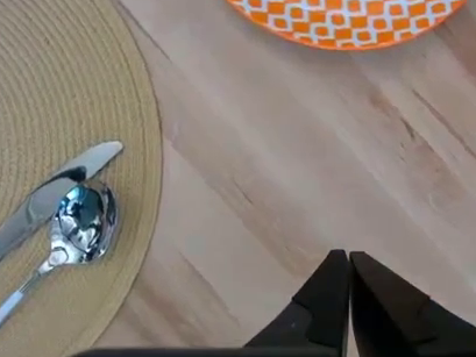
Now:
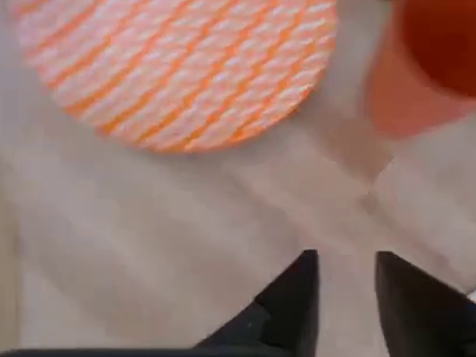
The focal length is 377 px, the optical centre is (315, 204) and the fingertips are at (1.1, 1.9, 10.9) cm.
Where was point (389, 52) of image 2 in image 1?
out of view
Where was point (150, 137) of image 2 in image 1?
[301, 32]
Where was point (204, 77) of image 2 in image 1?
out of view
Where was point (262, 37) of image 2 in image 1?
out of view
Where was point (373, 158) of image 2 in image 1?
out of view
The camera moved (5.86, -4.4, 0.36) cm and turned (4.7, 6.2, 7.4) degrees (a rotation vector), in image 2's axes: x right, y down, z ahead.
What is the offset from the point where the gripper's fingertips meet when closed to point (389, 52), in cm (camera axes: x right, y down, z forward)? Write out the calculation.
In image 1: out of view, so can't triangulate
Depth by eye ~ 19.7 cm
Right of the camera = (x - centre x) * depth / focal length = (389 - 315) * 19.7 / 377 = 3.9 cm
Down from the camera = (y - centre y) * depth / focal length = (52 - 204) * 19.7 / 377 = -7.9 cm
Offset = (right, down, depth) - fingertips = (3.9, -7.9, 19.7) - (1.1, 1.9, 10.9) = (2.8, -9.8, 8.8) cm
Between the fingers? no
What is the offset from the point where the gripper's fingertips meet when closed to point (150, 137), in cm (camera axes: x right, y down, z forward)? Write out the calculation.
In image 1: (301, 32)
Lens distortion: small
With the camera's turn undone = (301, 32) rotated by (-4.7, -6.2, -7.4) degrees = (241, 72)
Shift in x = 241 - 150 = 91 px
Pixels from centre = 241 - 315 = -74 px
Depth = (focal length * move right - pixels from centre * move ahead) / shift = (377 * 5.86 - (-74) * 0.36) / 91 = (2209.22 - (-26.64)) / 91 = 2235.86 / 91 = 24.6 cm
Right of the camera = (x - centre x) * depth / focal length = (150 - 315) * 24.6 / 377 = -10.8 cm
Down from the camera = (y - centre y) * depth / focal length = (137 - 204) * 24.6 / 377 = -4.4 cm
Offset = (right, down, depth) - fingertips = (-10.8, -4.4, 24.6) - (1.1, 1.9, 10.9) = (-11.9, -6.3, 13.7) cm
Between the fingers? no
